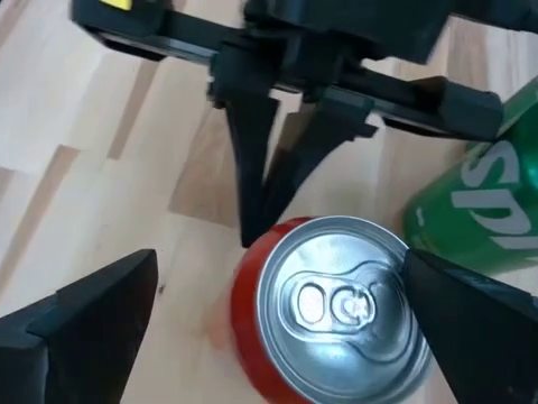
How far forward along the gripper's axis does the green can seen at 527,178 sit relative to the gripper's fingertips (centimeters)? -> 3.8 cm.
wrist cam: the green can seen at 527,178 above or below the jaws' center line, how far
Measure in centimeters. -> Up: 1.6 cm.
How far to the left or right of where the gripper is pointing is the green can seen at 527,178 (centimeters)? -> Right: 9.8 cm.
